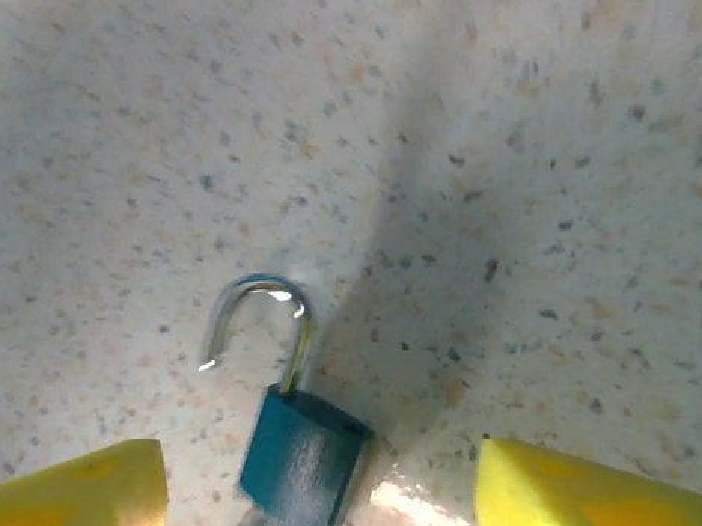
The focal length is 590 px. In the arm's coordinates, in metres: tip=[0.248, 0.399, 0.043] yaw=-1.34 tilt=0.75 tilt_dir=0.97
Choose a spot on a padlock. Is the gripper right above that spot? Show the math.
Padlock: pixel (305, 464)
Spot straight below the gripper: (401, 431)
Error right in the image ≈ -0.017 m
Error up in the image ≈ -0.006 m
Image right, in the arm's axes = (cos(yaw), sin(yaw)) = (cos(-1.34), sin(-1.34)) = (0.229, -0.973)
Image up, in the arm's axes = (-sin(yaw), cos(yaw)) = (0.973, 0.229)
Move = error right * image right + error up * image up = -0.017 * (0.229, -0.973) + (-0.006) * (0.973, 0.229) = (-0.010, 0.015) m
Target = tip + move = (0.248, 0.399) + (-0.010, 0.015) = (0.238, 0.414) m
Distance to move = sqrt((-0.010)^2 + 0.015^2) = 0.018 m
Lined up (within 0.02 m)? 0.018 < 0.02, so yes
